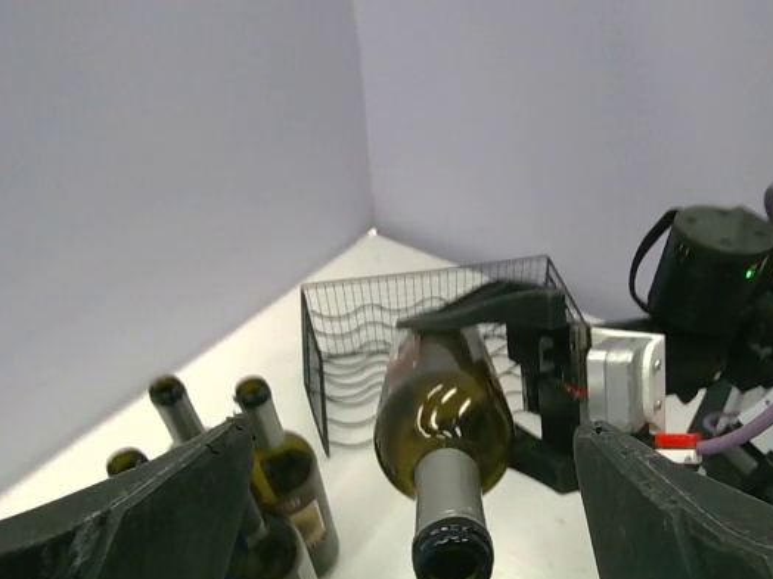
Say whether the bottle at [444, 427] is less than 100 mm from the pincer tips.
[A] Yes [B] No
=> [B]
